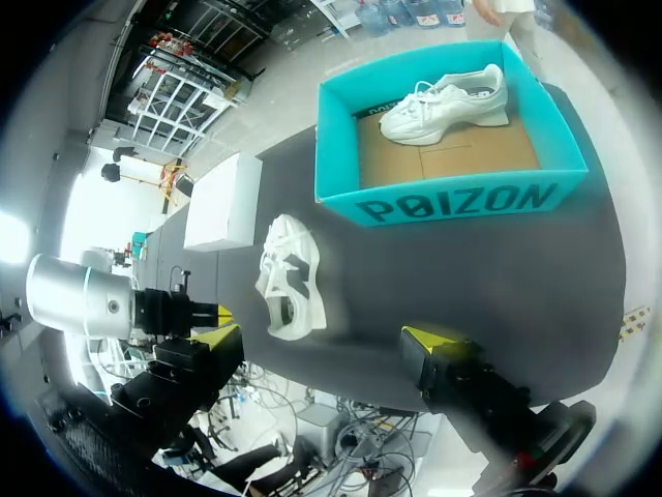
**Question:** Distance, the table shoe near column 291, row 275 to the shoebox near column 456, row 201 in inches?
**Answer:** Roughly 13.1 inches in a straight line.

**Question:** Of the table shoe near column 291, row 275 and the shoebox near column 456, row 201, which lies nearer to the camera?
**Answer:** The shoebox is closest.

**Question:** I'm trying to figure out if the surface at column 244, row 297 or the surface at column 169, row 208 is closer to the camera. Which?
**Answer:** The surface at column 244, row 297 is nearer.

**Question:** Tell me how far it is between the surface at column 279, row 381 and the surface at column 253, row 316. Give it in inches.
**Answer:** Estimated: 49.5 inches.

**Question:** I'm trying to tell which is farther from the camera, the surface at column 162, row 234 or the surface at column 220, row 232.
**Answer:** The surface at column 162, row 234 is the farther one.

